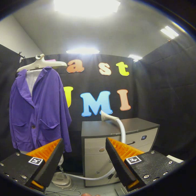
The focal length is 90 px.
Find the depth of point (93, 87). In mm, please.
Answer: 1036
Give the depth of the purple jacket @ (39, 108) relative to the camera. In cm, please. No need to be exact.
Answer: 37
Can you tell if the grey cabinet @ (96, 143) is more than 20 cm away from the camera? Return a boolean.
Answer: true
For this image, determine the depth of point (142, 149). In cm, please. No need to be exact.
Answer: 45
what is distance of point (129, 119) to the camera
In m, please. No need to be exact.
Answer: 0.69
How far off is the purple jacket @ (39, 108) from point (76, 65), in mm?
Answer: 874
